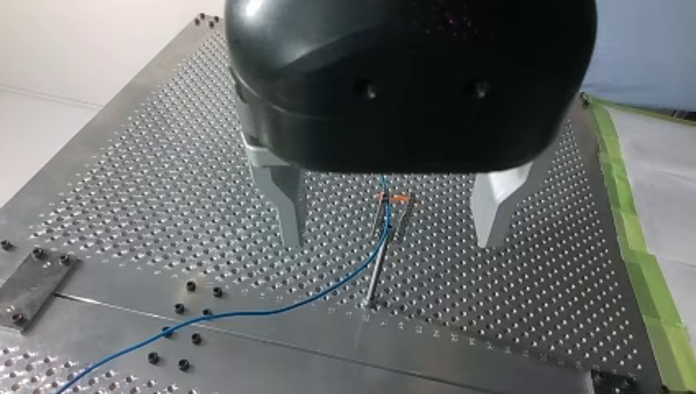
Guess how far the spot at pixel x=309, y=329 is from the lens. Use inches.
21.1 inches or so.

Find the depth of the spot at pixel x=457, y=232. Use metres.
It's 0.679 metres away.

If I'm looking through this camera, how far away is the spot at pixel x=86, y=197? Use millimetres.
That's 628 millimetres.

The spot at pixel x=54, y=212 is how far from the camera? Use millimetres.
Looks like 604 millimetres.

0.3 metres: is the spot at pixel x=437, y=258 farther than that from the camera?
Yes.

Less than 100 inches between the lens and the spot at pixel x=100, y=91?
Yes.

